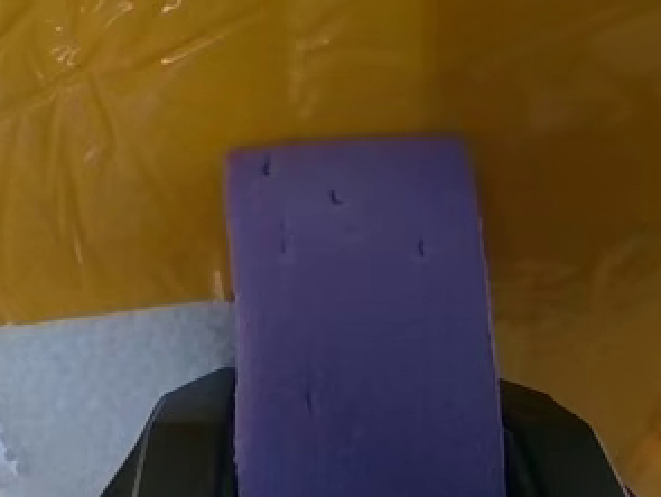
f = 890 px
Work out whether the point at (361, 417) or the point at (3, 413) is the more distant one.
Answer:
point at (3, 413)
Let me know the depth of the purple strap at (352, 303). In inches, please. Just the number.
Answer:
2.9
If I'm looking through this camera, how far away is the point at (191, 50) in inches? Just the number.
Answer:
3.2
